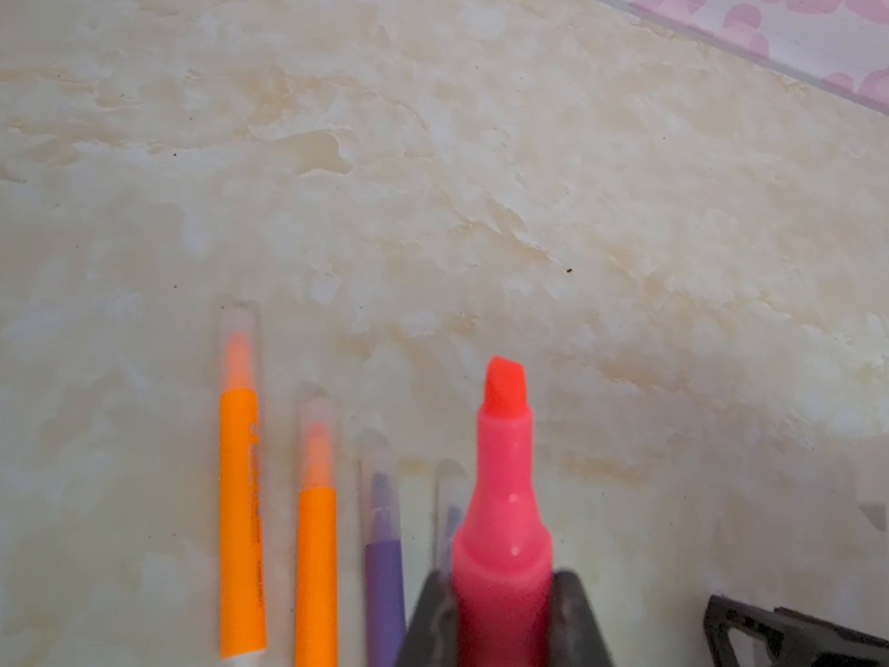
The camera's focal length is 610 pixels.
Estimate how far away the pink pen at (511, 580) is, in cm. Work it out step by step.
True size ≈ 1.4 cm
Edge pixels: (452, 579), (550, 582)
Size in pixels = √((550 - 452)² + (582 - 579)²) = 98 px
Depth = focal length · true size / size in pixels = 610 · 1.4 / 98 = 8.7 cm
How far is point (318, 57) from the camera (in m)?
0.374
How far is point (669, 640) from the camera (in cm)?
27.4
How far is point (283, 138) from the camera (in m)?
0.339
